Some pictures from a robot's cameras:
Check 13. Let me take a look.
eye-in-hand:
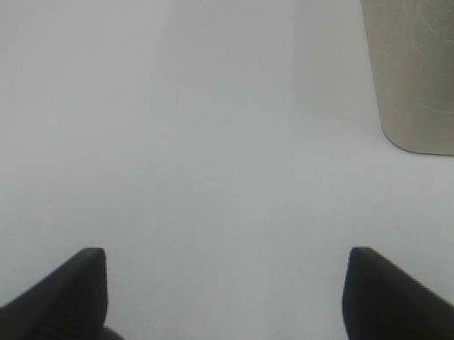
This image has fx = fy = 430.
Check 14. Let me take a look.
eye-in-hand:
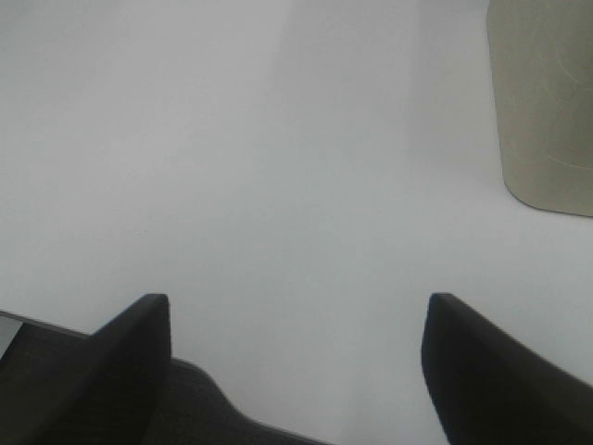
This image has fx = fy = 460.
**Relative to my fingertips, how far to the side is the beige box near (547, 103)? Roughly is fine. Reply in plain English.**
Roughly 7 in to the right for the beige box near (547, 103).

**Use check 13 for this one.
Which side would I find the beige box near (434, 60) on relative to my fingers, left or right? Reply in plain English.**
Going by the photo, right.

